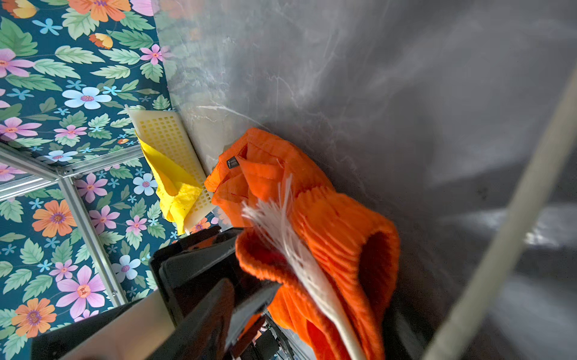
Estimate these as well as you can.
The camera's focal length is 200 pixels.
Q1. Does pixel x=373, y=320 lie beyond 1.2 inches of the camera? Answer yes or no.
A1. yes

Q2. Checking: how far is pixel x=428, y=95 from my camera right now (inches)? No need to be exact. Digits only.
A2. 3

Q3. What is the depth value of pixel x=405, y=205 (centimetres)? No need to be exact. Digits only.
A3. 10

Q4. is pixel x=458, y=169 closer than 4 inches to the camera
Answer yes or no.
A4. yes

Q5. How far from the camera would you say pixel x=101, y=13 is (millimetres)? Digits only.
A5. 366

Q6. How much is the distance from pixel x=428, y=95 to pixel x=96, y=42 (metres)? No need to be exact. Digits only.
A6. 0.61

